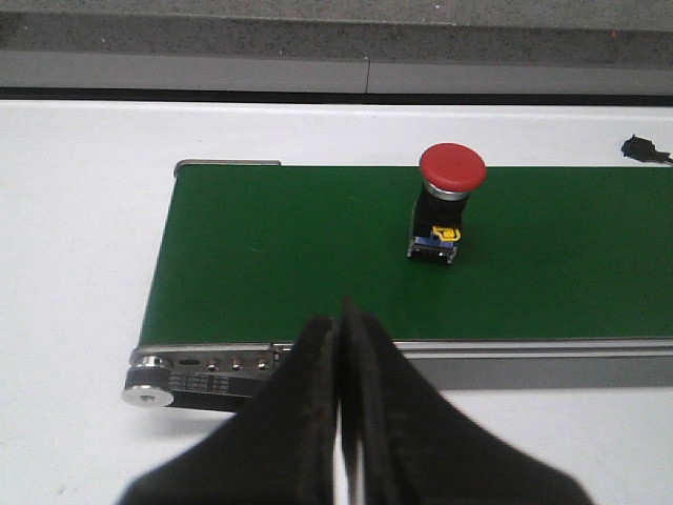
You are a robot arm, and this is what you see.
> Would a line sliding down from the top of the photo reach the red button @ x=452, y=167 before the green conveyor belt @ x=566, y=247?
yes
> If the red button @ x=452, y=167 had been mistakenly moved to exactly where the green conveyor belt @ x=566, y=247 is, which way would it need to go back in the image, right or left?
left
> Horizontally speaking, is the small black connector @ x=636, y=147 between the red button @ x=452, y=167 and the left edge of the image?
no
> Considering only the red button @ x=452, y=167 and the small black connector @ x=636, y=147, is the red button @ x=452, y=167 in the foreground or the background?
the foreground
> With columns numbered from the right edge, is the column shift that would bring the green conveyor belt @ x=566, y=247 to the centre positive or negative?
positive
> If a background remover erased everything farther away than the nearer of the red button @ x=452, y=167 and the small black connector @ x=636, y=147, would the red button @ x=452, y=167 be erased?
no
